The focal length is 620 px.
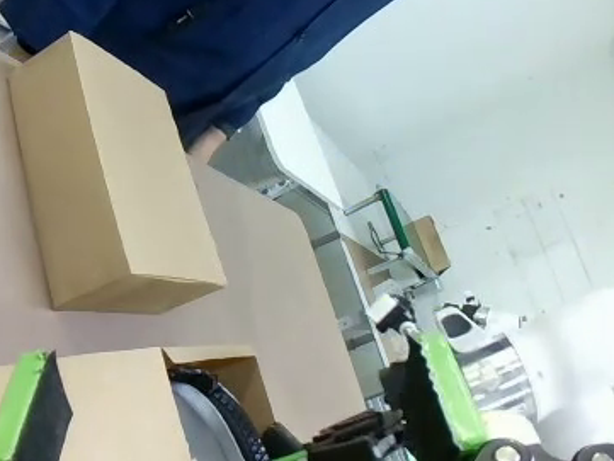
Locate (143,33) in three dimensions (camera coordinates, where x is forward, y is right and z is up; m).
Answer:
(0.766, -0.213, 0.261)

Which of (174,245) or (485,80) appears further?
(485,80)

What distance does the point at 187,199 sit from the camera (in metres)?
0.619

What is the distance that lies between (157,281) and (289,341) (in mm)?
476

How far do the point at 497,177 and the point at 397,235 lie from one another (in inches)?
59.39

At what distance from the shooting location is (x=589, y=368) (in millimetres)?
473

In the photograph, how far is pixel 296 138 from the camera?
175.2cm

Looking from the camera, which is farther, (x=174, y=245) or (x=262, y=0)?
(x=262, y=0)

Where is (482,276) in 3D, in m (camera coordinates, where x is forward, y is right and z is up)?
(3.494, 1.021, -0.273)

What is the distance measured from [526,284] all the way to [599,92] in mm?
1244

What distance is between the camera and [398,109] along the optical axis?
3598 mm

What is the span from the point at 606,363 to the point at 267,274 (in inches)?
24.37

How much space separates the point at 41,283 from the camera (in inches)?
19.28

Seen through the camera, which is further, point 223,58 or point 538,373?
point 223,58

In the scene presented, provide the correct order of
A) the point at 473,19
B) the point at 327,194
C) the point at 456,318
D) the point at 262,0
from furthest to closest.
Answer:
the point at 473,19, the point at 456,318, the point at 327,194, the point at 262,0

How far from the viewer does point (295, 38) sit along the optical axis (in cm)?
81.7

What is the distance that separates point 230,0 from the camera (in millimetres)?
752

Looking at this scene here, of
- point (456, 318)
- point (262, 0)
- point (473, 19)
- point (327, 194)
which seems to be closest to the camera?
point (262, 0)

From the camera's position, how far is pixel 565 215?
11.067 feet

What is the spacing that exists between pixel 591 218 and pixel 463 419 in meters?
3.586

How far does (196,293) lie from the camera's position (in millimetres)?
612

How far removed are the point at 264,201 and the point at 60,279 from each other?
2.157 ft

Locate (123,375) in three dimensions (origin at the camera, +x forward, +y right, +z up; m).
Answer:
(0.422, -0.130, -0.106)
